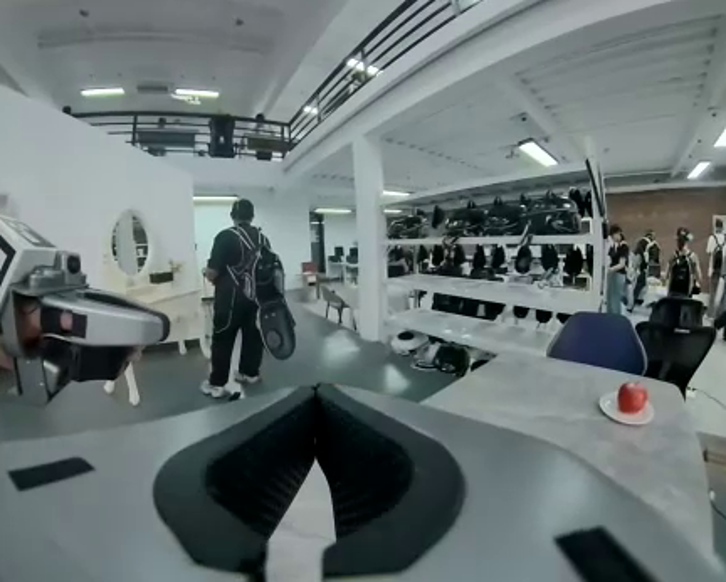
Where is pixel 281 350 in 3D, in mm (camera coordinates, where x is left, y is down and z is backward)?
(646, 495, -1985)

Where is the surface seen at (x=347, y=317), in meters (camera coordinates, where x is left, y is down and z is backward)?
(0.262, 0.443, -4.329)

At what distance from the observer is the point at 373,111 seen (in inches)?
92.01

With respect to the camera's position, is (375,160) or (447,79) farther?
(375,160)

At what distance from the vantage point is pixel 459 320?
270.2 centimetres

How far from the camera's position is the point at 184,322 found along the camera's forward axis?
2.423 metres

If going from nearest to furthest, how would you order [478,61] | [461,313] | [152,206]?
[478,61]
[152,206]
[461,313]

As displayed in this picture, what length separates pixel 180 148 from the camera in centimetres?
354.5

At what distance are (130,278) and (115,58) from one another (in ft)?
20.596

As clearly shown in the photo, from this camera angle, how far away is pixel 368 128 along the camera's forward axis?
2468 mm

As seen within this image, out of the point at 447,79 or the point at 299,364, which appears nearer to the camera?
the point at 447,79

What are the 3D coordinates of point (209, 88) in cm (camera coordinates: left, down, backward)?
(409.9, -565.1, -497.2)

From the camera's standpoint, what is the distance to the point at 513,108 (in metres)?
2.409

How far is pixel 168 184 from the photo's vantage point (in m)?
2.197

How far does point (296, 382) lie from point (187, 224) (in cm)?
213.4

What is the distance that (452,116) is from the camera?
2.665m

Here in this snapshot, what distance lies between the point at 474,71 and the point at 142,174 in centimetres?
324.3

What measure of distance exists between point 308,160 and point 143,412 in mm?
3877

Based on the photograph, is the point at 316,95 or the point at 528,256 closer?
the point at 528,256

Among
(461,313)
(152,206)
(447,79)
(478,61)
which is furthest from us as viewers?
(461,313)

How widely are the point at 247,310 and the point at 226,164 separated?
351.9 cm

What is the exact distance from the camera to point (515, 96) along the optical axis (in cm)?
185.7

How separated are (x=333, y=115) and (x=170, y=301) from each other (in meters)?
2.873
